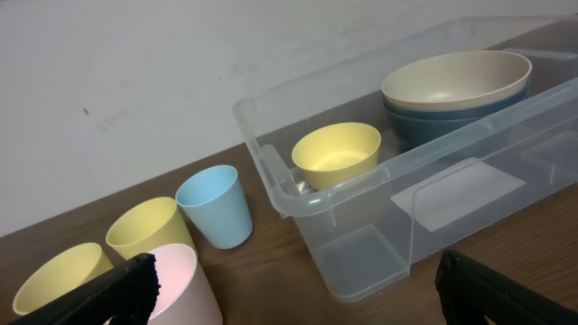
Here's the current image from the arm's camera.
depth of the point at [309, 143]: 0.434 m
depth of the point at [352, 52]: 0.597 m
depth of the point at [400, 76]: 0.435 m
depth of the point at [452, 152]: 0.192 m
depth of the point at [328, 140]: 0.441 m
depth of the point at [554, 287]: 0.226 m
